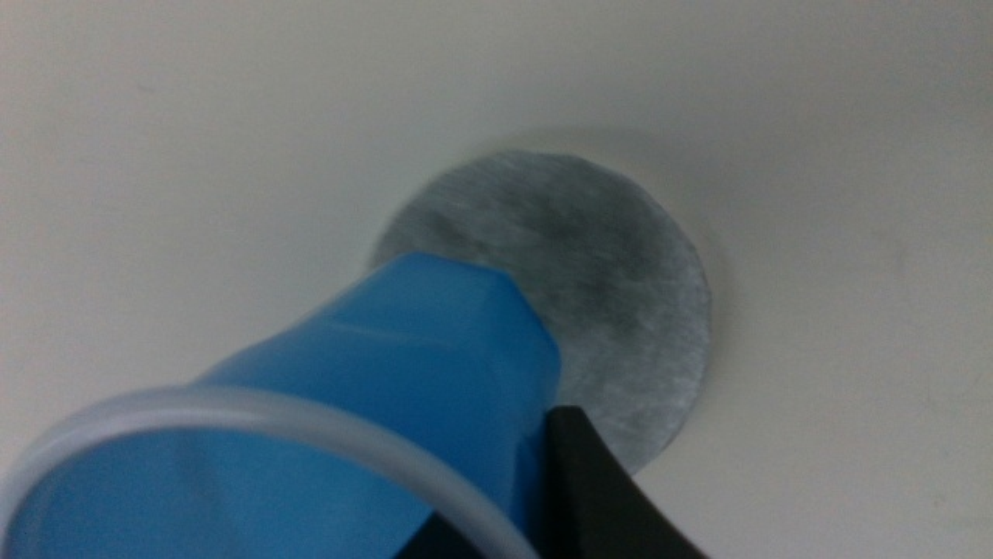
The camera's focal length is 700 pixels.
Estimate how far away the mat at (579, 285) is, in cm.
18.0
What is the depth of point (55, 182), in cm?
20.6
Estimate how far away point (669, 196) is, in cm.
17.8
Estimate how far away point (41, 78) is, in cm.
20.6
